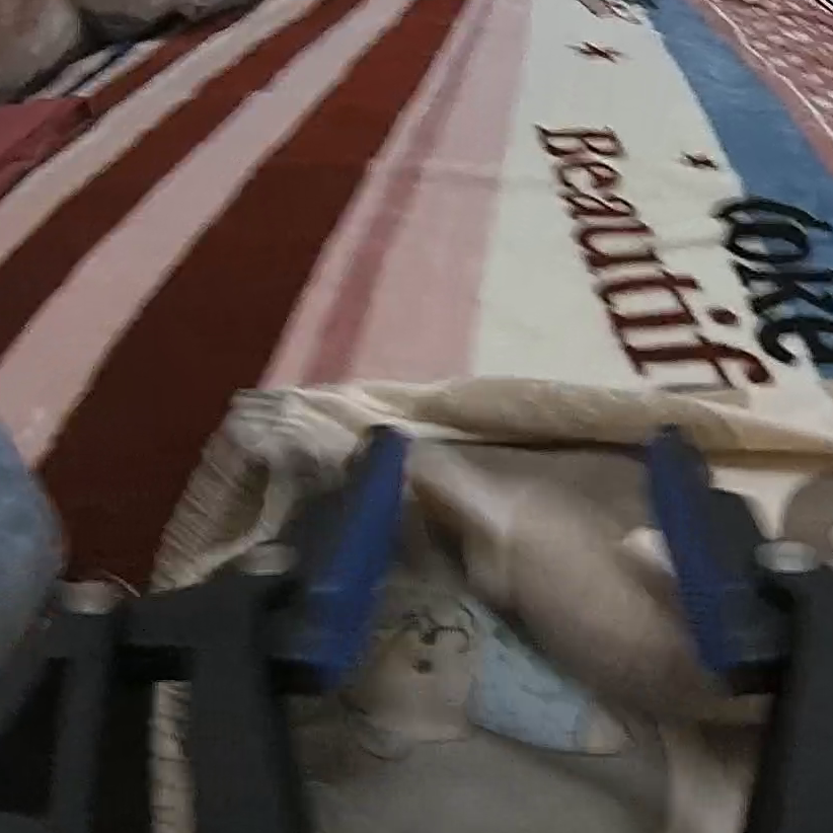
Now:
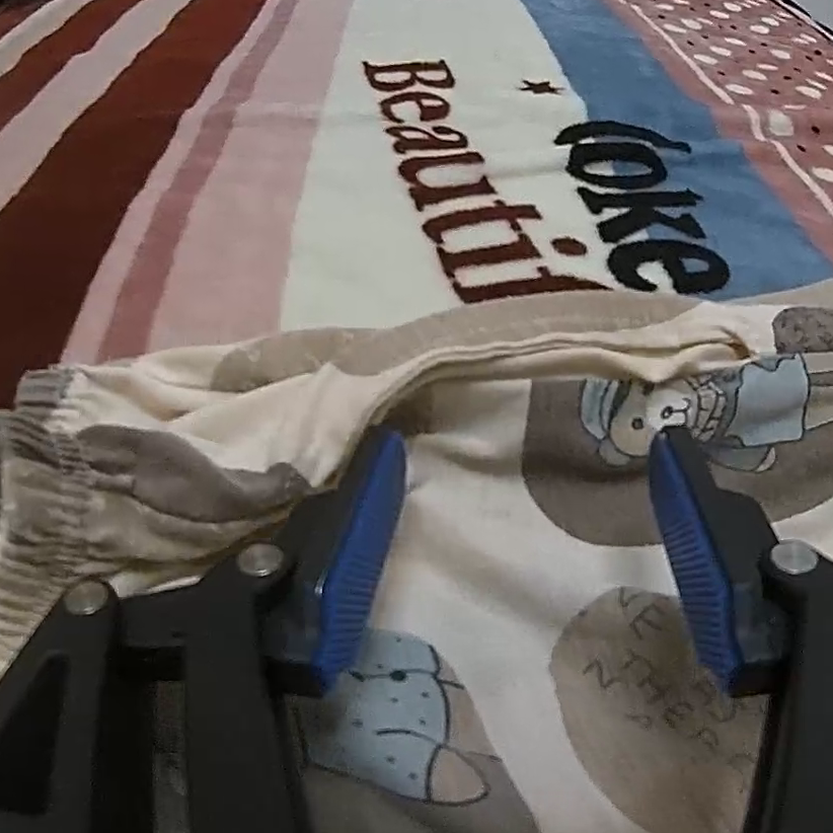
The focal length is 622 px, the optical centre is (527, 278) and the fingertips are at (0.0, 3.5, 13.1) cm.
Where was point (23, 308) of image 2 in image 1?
[222, 331]
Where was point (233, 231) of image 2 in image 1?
[424, 281]
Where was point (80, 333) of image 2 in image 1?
[286, 360]
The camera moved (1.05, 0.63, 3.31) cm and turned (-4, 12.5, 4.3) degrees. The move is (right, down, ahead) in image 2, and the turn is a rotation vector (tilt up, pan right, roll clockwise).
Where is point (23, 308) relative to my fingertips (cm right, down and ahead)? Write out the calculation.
In image 1: (222, 331)
Lens distortion: too large to triangulate
Depth by eye: about 16.7 cm
Right of the camera: about -17.9 cm
Down from the camera: about 1.1 cm
Offset = (right, down, depth) - fingertips = (-17.9, 1.1, 16.7) - (0.0, 3.5, 13.1) = (-17.9, -2.4, 3.6) cm
Between the fingers? no
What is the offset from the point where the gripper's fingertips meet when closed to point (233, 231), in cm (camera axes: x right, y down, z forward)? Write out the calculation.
In image 1: (424, 281)
Lens distortion: too large to triangulate
Depth by eye: about 21.8 cm
Right of the camera: about -11.2 cm
Down from the camera: about -1.8 cm
Offset = (right, down, depth) - fingertips = (-11.2, -1.8, 21.8) - (0.0, 3.5, 13.1) = (-11.2, -5.3, 8.7) cm
Between the fingers? no
